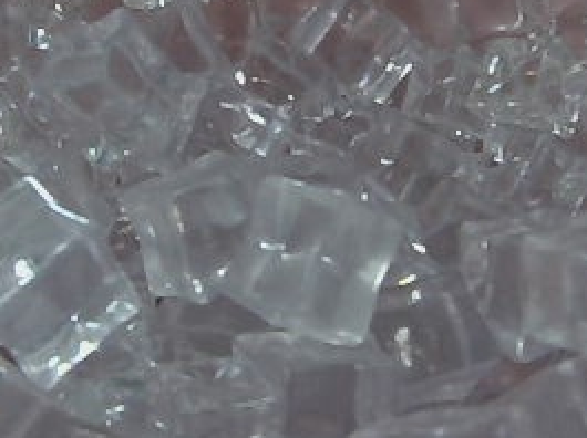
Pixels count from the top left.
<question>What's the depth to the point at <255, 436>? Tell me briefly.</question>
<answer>16.4 cm.</answer>
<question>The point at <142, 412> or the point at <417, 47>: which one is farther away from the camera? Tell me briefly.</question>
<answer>The point at <417, 47>, I'd say.</answer>
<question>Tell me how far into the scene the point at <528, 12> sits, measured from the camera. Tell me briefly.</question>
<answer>It's about 23.9 cm away.</answer>
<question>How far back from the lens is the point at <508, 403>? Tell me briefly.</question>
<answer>It's about 15.5 cm away.</answer>
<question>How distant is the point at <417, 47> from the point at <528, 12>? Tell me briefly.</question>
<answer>Around 2.7 cm, point to point.</answer>
